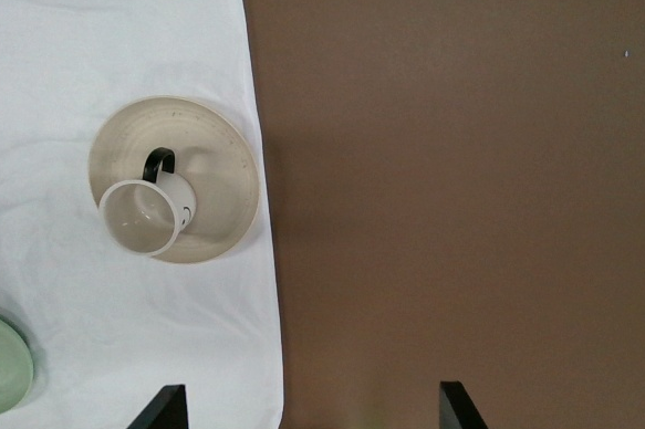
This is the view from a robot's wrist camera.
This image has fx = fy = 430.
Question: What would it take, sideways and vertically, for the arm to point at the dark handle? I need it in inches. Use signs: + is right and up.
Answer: (-8.2, +4.5)

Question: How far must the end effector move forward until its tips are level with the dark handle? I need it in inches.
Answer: 14.8

